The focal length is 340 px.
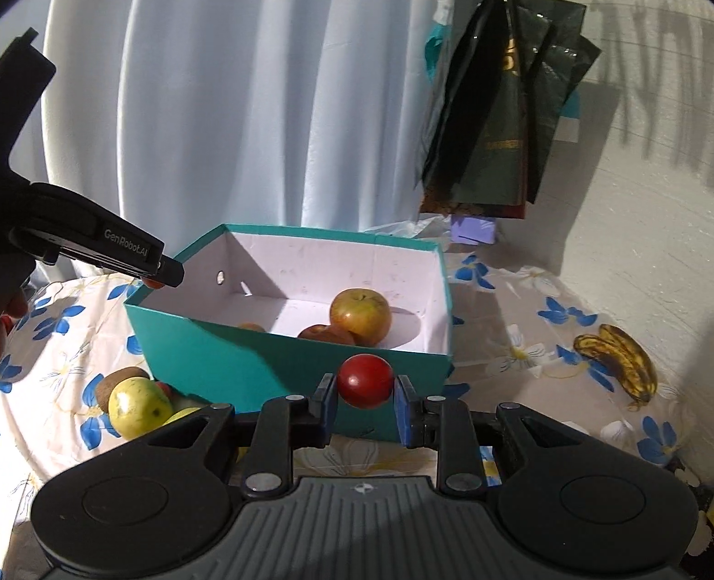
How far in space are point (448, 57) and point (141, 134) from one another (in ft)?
1.54

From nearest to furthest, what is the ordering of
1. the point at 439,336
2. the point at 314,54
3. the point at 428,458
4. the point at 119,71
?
the point at 428,458, the point at 439,336, the point at 119,71, the point at 314,54

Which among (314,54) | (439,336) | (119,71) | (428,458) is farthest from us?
(314,54)

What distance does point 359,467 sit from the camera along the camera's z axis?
0.26 meters

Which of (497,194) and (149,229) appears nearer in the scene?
(497,194)

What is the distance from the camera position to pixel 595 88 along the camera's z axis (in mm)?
389

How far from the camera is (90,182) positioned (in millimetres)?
426

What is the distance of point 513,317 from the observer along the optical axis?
45.8cm

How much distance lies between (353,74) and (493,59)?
0.26 metres

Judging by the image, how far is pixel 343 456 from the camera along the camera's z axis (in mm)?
269

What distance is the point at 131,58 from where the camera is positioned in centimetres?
34.2

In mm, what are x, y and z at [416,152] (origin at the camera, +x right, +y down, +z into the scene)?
(114, -270, 624)

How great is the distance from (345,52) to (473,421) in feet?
1.96

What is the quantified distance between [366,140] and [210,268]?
0.36 meters

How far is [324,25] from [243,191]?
1.116 ft

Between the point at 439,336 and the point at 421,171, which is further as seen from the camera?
the point at 421,171

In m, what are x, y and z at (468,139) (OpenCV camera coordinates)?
(0.152, -0.208, 0.419)

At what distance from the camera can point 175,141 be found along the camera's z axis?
18.48 inches

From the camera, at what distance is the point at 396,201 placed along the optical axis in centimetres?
68.3

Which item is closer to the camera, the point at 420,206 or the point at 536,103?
the point at 536,103

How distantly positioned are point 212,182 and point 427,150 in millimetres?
367

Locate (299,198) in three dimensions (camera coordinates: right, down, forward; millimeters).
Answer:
(-110, -173, 626)

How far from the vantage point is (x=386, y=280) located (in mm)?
438
